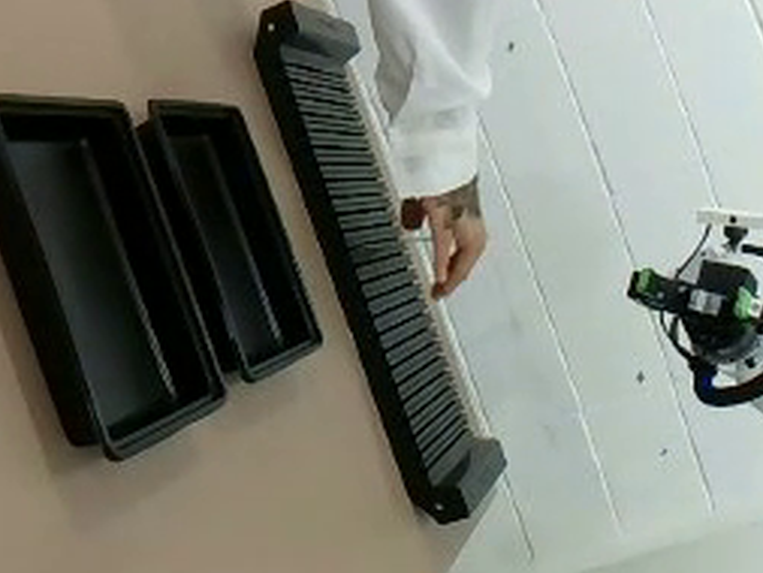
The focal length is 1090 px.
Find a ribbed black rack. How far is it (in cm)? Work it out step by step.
Pixel: (447, 465)
Endpoints: (289, 3), (469, 512)
Span in pixels = sqrt((469 - 289)^2 + (512 - 3)^2) = 540 px
Actual span ≈ 47.1 cm
Depth = focal length * actual span / span in pixels = 1090 * 47.1 / 540 = 95.1 cm
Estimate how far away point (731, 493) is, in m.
2.039
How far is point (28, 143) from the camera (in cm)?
56.1
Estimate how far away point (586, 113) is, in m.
1.992
